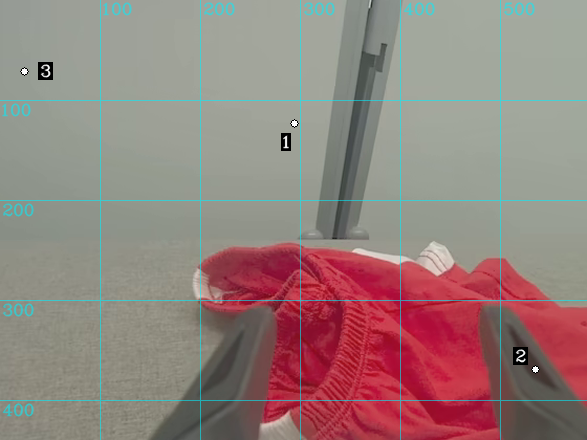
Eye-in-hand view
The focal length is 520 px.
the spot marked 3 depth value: 0.563 m
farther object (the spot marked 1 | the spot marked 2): the spot marked 1
